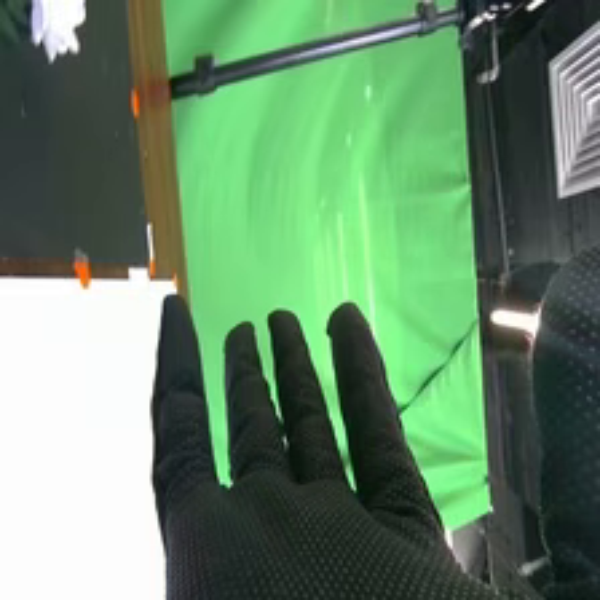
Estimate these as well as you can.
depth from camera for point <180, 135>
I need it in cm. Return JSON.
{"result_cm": 126.7}

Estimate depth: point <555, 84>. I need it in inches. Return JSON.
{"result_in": 82.4}

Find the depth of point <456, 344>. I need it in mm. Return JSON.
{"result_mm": 1326}

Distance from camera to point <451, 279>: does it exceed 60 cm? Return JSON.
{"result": true}

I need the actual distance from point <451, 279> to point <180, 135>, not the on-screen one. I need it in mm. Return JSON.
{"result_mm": 1231}

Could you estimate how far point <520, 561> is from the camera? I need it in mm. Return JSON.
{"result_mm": 2372}

